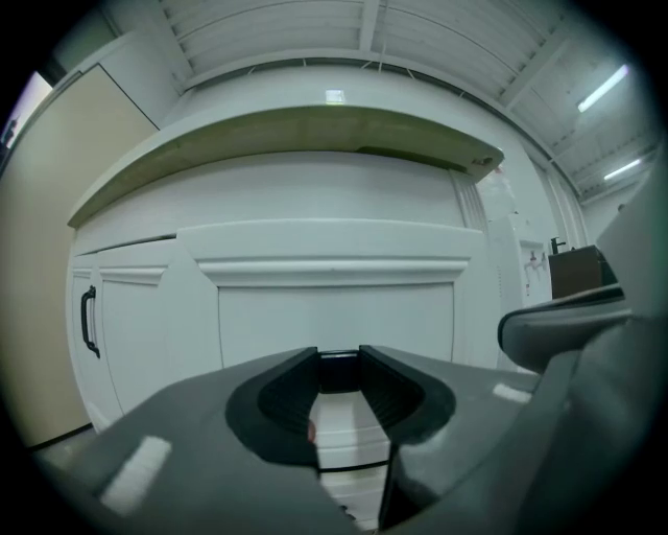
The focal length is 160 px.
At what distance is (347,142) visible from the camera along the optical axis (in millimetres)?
645

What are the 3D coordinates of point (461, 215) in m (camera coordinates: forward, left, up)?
(0.679, -0.664, 0.277)

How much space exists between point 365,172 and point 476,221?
0.592 metres

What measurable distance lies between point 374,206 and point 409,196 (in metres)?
0.199

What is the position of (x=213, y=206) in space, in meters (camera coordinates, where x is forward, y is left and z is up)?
(0.630, 0.600, 0.304)

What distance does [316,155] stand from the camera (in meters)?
0.688

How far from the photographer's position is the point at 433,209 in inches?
26.84

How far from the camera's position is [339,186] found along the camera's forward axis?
2.192 ft

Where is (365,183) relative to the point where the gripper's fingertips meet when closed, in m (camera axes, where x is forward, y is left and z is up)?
(0.568, -0.132, 0.450)

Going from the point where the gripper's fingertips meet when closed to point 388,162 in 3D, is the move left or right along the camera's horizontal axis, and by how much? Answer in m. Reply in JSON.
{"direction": "right", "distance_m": 0.266}

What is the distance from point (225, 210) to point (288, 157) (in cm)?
40.3

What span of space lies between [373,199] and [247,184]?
0.600 metres

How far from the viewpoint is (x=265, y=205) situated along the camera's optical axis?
0.635 metres

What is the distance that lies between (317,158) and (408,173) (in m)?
0.469

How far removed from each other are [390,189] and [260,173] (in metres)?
0.637

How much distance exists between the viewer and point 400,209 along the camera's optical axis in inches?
26.34

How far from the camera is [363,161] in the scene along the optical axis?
0.697 m

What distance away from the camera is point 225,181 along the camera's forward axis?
65.1 cm

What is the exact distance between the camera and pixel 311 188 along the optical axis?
660 mm

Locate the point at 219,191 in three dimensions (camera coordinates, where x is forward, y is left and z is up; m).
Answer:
(0.642, 0.584, 0.385)

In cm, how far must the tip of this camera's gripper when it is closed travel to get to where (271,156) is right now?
91.1
